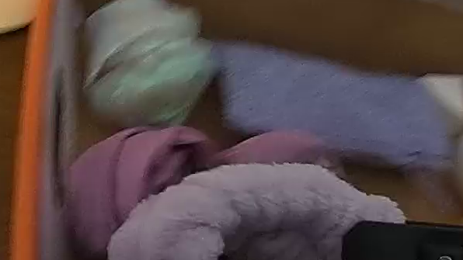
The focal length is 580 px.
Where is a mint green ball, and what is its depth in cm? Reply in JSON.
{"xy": [144, 69], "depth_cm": 26.9}
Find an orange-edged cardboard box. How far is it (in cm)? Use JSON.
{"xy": [36, 116], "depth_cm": 19.1}
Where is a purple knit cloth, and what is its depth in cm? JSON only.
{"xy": [331, 108], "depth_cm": 28.8}
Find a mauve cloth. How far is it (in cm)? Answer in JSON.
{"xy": [129, 178], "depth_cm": 20.8}
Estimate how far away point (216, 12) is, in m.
0.330
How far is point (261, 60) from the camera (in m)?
0.296
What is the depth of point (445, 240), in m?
0.147
